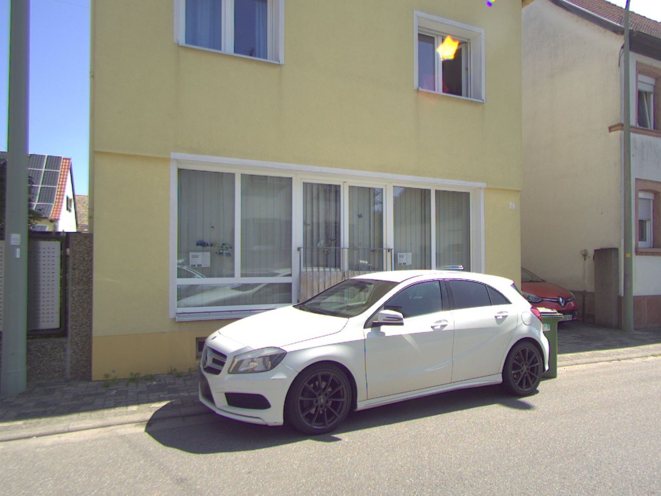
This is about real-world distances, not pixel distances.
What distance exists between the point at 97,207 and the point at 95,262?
0.69 metres

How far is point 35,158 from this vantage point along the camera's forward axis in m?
30.1

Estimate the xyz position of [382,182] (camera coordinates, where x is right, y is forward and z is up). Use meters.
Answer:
(0.92, 7.67, 1.12)

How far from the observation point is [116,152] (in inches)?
223

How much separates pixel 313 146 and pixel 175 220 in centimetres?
237

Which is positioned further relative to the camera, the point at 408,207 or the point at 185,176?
the point at 408,207

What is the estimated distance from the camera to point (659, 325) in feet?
34.1

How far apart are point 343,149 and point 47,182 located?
2938 cm

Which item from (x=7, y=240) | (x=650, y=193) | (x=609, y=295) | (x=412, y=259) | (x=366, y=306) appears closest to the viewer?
(x=366, y=306)

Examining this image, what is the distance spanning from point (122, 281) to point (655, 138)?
1238 cm

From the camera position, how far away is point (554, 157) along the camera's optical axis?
38.9 feet

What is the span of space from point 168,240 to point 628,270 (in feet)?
34.1

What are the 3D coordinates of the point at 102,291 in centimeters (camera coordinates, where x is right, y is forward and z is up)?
(-298, 558, -54)

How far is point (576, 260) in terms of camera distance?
441 inches

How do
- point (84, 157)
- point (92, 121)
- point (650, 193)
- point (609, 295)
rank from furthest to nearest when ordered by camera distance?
point (650, 193) > point (609, 295) > point (84, 157) > point (92, 121)

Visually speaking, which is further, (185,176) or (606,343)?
(606,343)

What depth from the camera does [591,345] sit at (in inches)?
318

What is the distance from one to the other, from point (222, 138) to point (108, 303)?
267cm

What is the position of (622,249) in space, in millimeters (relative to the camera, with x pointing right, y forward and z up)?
(6634, 9958, -38)

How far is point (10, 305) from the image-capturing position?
4.90m

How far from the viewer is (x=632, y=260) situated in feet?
34.5

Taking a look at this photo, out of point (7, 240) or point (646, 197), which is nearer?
point (7, 240)

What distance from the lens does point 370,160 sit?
7189 millimetres
